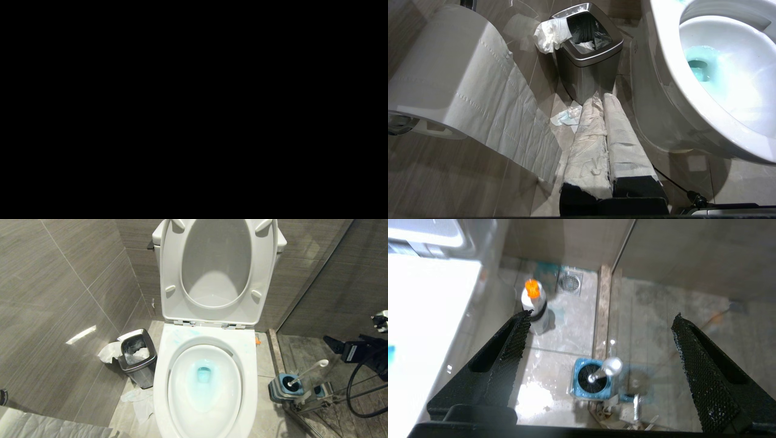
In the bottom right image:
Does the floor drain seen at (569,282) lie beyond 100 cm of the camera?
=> no
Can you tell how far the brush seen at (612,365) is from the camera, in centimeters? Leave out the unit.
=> 26.1
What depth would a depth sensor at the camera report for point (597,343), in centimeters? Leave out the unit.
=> 67.9
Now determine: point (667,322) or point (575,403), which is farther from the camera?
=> point (667,322)
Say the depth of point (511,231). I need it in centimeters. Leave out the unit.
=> 67.1
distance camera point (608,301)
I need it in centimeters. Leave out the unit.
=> 73.8
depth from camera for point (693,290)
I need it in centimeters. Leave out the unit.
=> 82.8
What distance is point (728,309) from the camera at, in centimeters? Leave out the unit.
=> 83.0
